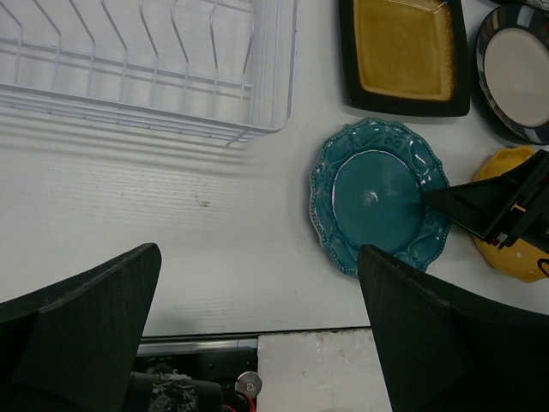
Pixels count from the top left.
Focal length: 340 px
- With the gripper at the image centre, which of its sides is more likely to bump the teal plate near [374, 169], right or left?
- Right.
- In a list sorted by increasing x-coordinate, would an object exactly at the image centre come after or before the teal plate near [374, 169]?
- Before.
